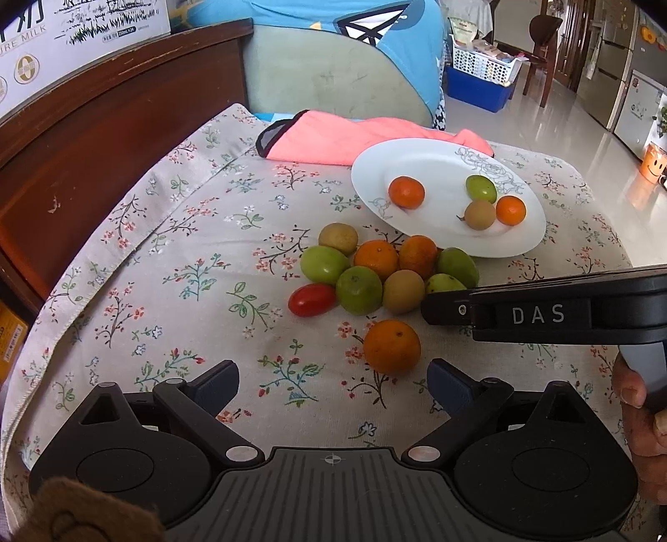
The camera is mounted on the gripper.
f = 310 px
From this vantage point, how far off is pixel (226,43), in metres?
Pixel (226,43) sits about 0.333 metres away.
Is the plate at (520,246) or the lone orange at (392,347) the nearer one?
The lone orange is in front.
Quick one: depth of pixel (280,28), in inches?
Looks like 14.0 inches.
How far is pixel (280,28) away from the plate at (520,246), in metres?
It's about 0.459 metres.
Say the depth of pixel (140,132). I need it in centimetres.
Roughly 25.9 centimetres.
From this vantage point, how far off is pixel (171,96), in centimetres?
I'd estimate 28.4 centimetres.
